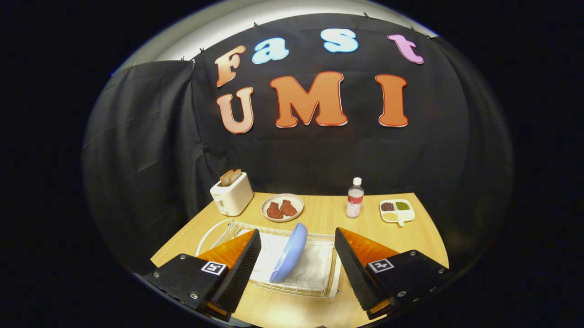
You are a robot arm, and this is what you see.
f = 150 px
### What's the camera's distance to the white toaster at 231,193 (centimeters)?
Estimated at 56.9 centimeters.

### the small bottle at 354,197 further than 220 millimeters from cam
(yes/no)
yes

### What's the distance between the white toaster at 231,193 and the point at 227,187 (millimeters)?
Best guess: 34 millimeters.

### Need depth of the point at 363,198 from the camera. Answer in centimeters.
It's roughly 63.5 centimeters from the lens.

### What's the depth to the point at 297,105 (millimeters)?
Looks like 639 millimeters.

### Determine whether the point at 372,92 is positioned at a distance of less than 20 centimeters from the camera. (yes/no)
no

